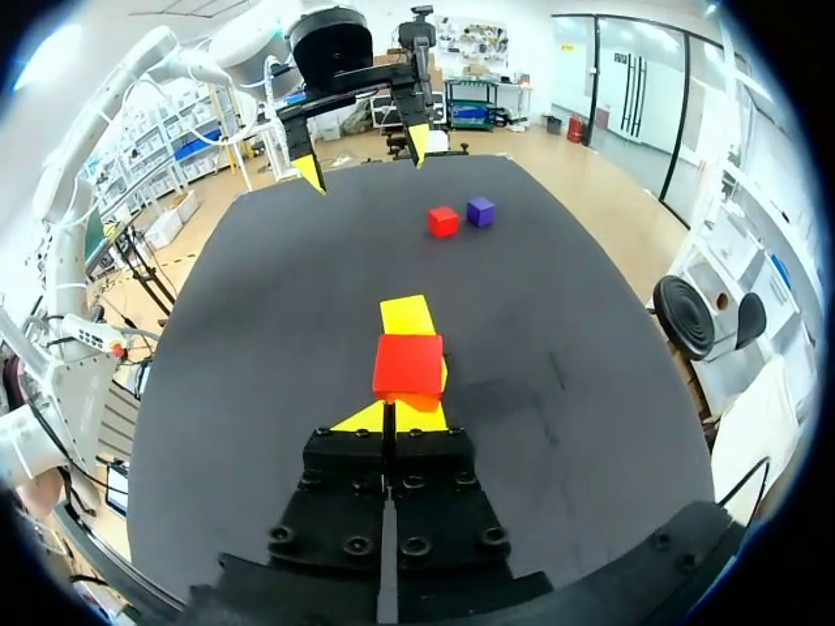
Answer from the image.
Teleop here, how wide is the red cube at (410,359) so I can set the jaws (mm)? Roughly 30 mm
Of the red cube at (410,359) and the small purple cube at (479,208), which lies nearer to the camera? The red cube
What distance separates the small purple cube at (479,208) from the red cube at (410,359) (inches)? Roughly 12.1 in
